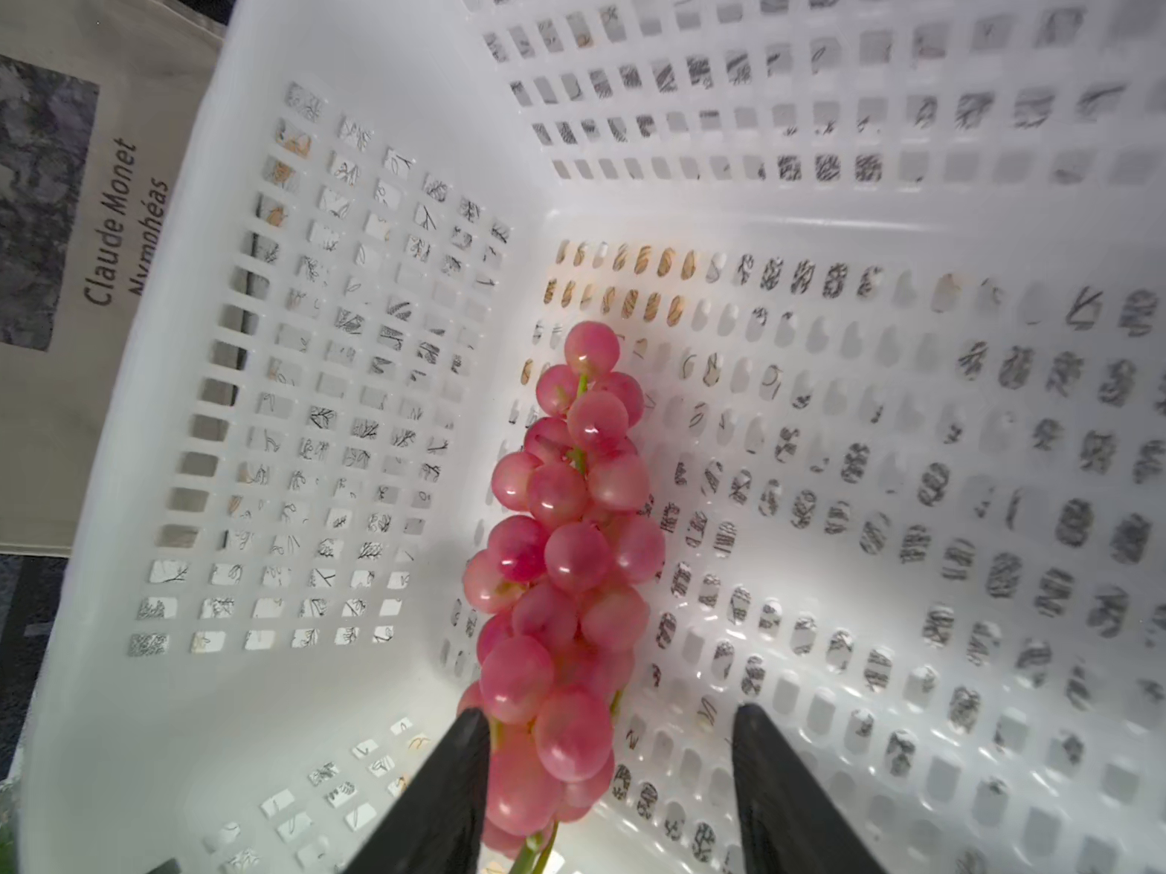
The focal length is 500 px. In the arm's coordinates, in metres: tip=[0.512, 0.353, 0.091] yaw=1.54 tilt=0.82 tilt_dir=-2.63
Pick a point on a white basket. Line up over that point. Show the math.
White basket: at (971, 366)
Going straight down, the gripper lands at: (710, 673)
Error right in the image: about 0.073 m
Error up in the image: about 0.077 m
Image right, in the arm's axes = (cos(yaw), sin(yaw)) = (cos(1.54), sin(1.54)) = (0.031, 1.000)
Image up, in the arm's axes = (-sin(yaw), cos(yaw)) = (-1.000, 0.031)
Move = error right * image right + error up * image up = 0.073 * (0.031, 1.000) + 0.077 * (-1.000, 0.031) = (-0.075, 0.075) m
Goal = tip + move = (0.512, 0.353) + (-0.075, 0.075) = (0.437, 0.428) m
Length of the move = sqrt((-0.075)^2 + 0.075^2) = 0.106 m
Lined up before the move (within 0.02 m)? 0.106 >= 0.02, so no
